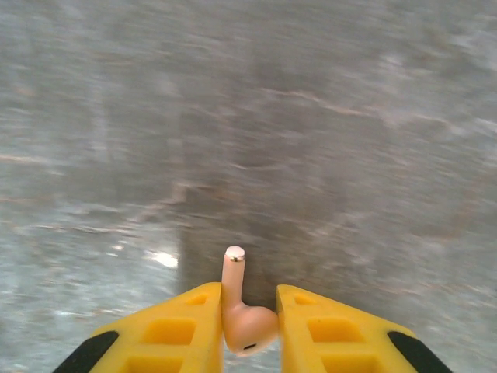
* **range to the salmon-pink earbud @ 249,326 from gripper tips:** 1 centimetre
